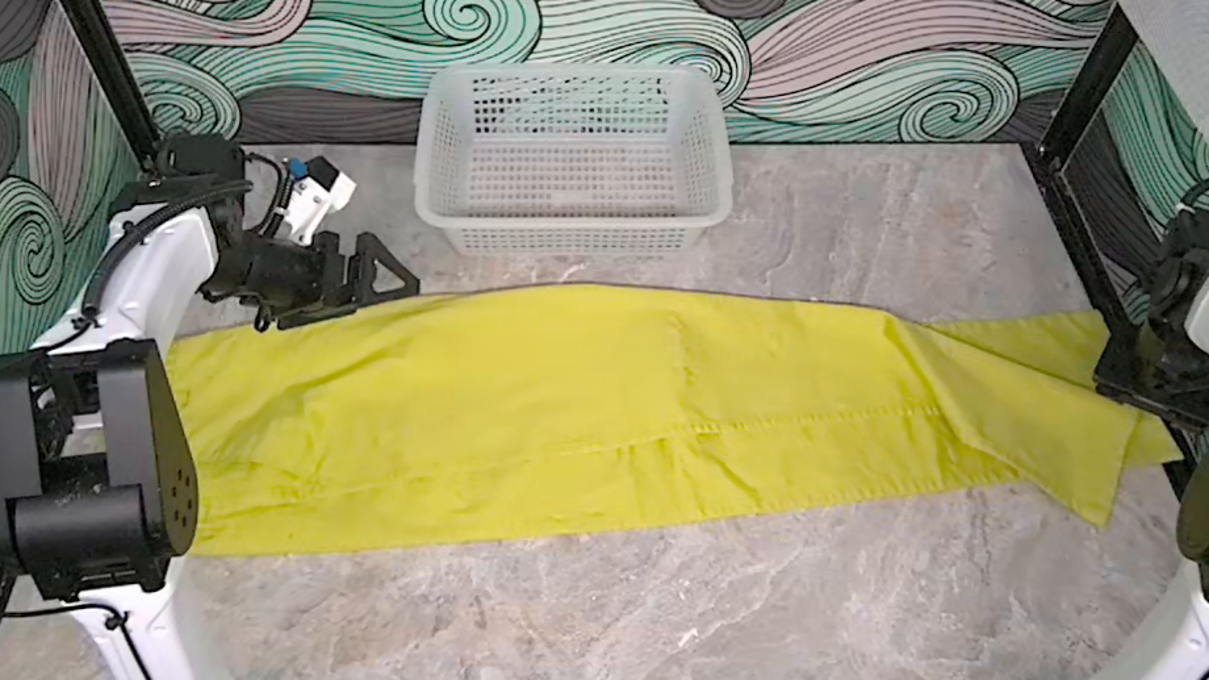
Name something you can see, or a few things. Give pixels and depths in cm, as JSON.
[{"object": "white plastic mesh basket", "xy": [521, 162], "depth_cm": 121.4}]
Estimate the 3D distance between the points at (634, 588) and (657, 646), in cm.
5.5
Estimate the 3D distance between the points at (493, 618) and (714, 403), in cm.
31.1
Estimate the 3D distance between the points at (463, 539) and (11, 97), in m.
0.641
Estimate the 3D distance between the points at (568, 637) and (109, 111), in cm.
83.5
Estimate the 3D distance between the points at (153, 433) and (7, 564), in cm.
10.5
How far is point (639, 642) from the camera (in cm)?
84.6
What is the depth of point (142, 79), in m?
1.195
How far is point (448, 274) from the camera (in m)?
1.107
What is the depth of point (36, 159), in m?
1.022
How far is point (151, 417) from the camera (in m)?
0.509
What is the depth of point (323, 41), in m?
1.163
